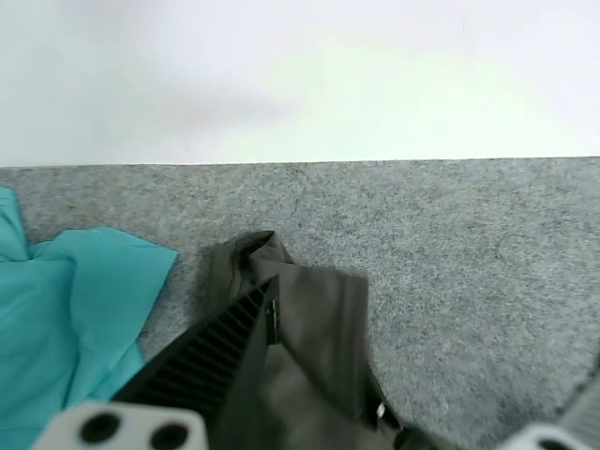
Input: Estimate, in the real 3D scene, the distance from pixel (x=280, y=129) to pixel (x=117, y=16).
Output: ~14.5 centimetres
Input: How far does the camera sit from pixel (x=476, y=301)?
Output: ~31.1 centimetres
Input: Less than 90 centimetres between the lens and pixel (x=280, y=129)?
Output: yes
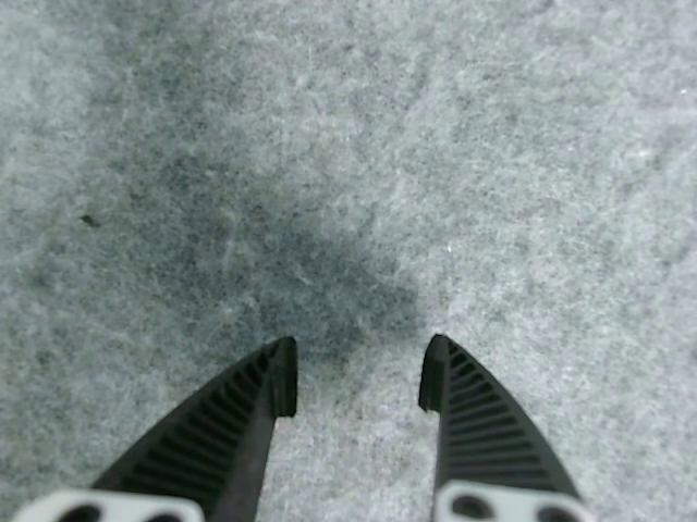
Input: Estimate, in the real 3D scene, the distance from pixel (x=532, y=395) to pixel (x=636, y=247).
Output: ~5.2 centimetres
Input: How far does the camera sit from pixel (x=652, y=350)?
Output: ~13.8 centimetres
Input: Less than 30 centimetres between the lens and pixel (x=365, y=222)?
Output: yes
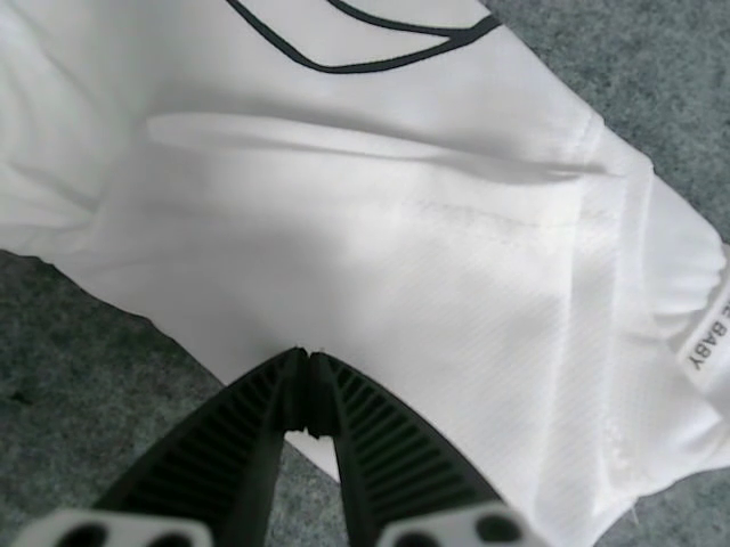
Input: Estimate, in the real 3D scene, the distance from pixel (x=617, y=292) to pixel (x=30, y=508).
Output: ~17.5 centimetres
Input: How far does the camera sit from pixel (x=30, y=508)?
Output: ~13.5 centimetres
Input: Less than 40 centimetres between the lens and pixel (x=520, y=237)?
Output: yes
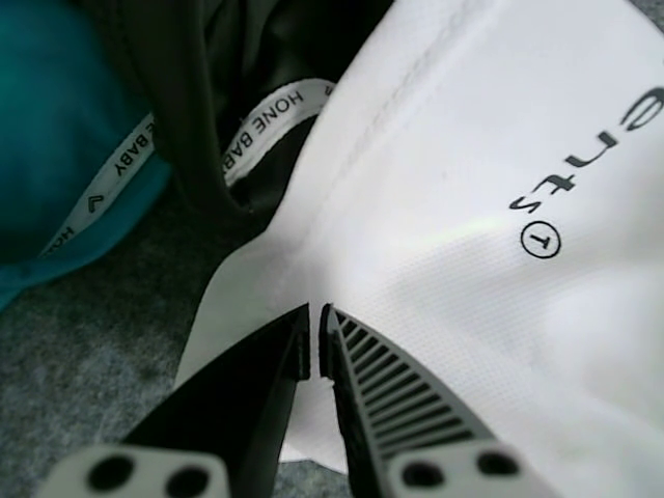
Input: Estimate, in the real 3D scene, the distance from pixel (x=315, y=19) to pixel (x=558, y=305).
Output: ~10.8 centimetres
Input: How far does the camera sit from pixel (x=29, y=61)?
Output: ~12.8 centimetres
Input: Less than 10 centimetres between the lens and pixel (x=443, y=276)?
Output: no
